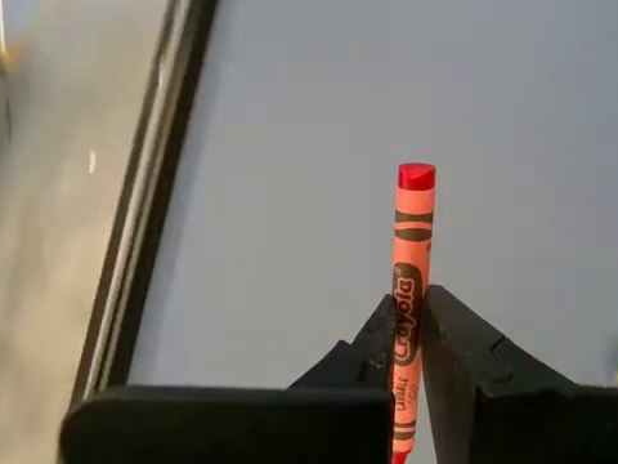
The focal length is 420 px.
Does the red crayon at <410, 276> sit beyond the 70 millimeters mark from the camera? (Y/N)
Y.

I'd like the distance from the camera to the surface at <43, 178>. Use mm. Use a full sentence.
The surface at <43, 178> sits 2124 millimeters from the camera.

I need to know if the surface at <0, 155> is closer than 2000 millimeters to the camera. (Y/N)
N.

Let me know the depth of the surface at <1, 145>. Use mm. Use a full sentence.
From the viewpoint of this photo, the surface at <1, 145> is 2392 millimeters away.

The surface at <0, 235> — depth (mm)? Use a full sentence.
Relative to the camera, the surface at <0, 235> sits at a depth of 2203 millimeters.

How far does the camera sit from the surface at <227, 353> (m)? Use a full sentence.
From the viewpoint of this photo, the surface at <227, 353> is 0.318 meters away.

